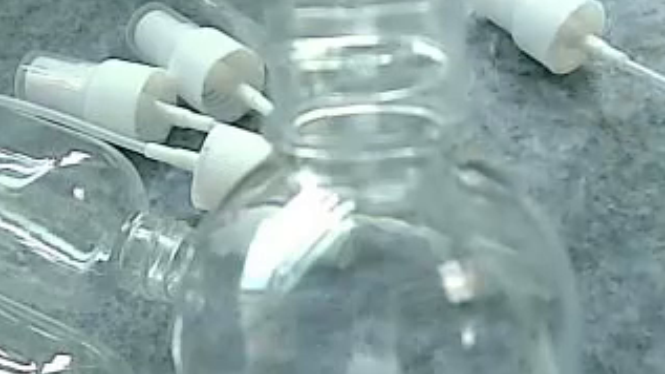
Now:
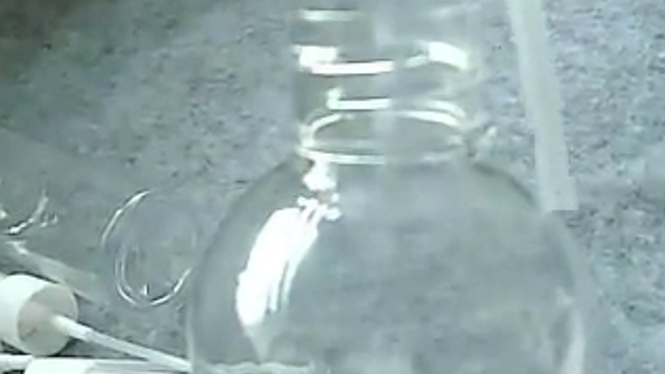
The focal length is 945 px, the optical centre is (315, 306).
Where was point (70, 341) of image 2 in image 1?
[249, 112]
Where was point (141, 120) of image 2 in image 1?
out of view
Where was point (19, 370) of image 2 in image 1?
[196, 130]
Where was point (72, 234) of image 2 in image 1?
out of view
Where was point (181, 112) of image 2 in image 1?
out of view
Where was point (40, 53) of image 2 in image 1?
out of view
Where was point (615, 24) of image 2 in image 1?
out of view
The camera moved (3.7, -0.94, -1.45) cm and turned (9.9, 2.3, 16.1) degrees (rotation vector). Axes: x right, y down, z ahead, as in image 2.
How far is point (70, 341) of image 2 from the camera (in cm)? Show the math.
In image 1: (249, 112)
Lens distortion: small
Without the rotation = (249, 112) rotated by (-9.9, -2.3, -16.1) degrees = (185, 306)
Parallax in x = 185 - 70 = 115 px
Pixels from centre = 185 - 315 = -130 px
Depth = (focal length · move right - pixels from centre · move ahead) / parallax = (945 · 3.7 - (-130) · (-1.45)) / 115 = (3496.5 - 188.5) / 115 = 3308 / 115 = 28.8 cm
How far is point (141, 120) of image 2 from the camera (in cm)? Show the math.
In image 1: out of view, so can't triangulate
Estimated depth ≈ 37.9 cm
